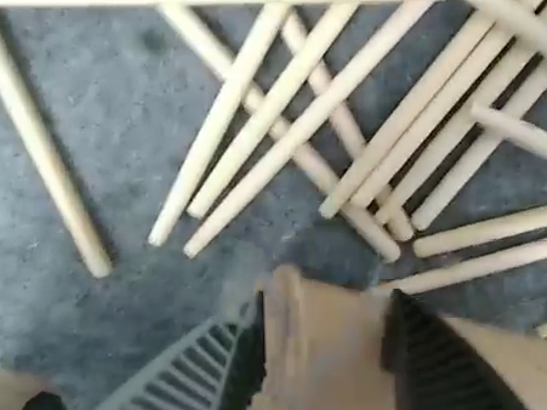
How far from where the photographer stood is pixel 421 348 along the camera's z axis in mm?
110

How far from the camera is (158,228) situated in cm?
15.5

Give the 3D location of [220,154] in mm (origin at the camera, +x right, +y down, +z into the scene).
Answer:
(-15, -14, 152)

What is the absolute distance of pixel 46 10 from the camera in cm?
13.9

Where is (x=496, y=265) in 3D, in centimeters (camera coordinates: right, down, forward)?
(6.9, 1.8, 16.5)

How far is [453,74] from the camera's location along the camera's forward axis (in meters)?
0.142

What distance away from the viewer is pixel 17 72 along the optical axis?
5.67 inches

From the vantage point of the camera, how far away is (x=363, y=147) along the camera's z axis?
14.9 centimetres

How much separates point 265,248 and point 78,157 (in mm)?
57

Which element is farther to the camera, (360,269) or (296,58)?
(360,269)

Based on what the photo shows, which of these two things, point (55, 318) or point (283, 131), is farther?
point (55, 318)

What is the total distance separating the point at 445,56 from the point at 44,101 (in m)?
0.104

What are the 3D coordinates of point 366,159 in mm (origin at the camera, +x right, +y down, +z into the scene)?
(25, -12, 148)

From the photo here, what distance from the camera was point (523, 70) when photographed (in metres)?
0.145

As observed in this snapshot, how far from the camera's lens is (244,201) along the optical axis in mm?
151

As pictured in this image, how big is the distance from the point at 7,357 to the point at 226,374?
0.331 feet

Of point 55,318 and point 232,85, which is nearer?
point 232,85

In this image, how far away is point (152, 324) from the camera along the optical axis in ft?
0.558

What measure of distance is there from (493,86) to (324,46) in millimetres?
47

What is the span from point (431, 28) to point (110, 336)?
129 millimetres

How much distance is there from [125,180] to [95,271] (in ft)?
0.092
